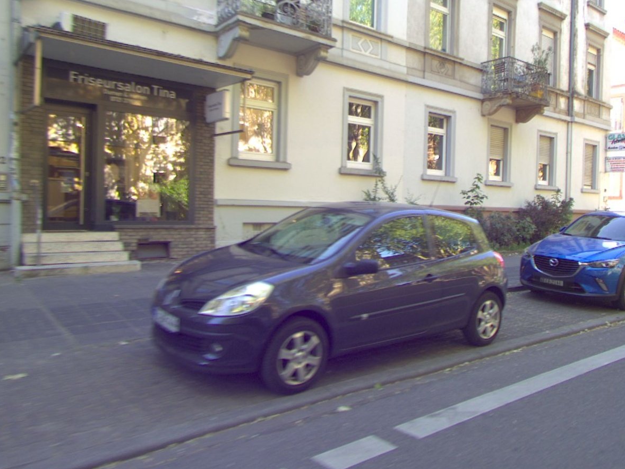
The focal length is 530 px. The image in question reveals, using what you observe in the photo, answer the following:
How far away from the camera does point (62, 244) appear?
28.8ft

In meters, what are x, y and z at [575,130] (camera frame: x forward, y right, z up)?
(18.70, 9.73, 3.66)

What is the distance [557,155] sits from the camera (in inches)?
721

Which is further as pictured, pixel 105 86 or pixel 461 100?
pixel 461 100

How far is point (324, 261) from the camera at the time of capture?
14.6ft

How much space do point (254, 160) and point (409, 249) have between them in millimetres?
6374

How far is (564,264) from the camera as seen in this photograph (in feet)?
27.2

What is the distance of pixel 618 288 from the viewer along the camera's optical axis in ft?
25.5

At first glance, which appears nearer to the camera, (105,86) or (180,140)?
(105,86)

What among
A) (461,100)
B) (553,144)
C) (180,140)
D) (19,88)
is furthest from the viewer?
(553,144)

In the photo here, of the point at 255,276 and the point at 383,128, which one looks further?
the point at 383,128

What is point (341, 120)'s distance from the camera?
40.9ft

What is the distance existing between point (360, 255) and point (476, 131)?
1192 centimetres

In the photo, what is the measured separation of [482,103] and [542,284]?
28.3 feet

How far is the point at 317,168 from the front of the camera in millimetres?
12174

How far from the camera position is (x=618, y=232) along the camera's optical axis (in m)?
8.70

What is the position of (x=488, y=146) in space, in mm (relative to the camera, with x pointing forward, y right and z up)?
(15869, 5452, 2616)

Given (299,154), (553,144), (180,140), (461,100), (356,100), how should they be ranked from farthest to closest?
1. (553,144)
2. (461,100)
3. (356,100)
4. (299,154)
5. (180,140)

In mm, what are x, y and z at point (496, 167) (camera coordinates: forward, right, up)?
(17069, 6133, 2152)

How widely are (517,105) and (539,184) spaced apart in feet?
9.19

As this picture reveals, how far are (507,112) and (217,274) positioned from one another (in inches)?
572

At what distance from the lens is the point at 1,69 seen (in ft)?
27.3

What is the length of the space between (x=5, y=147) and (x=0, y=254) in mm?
1585
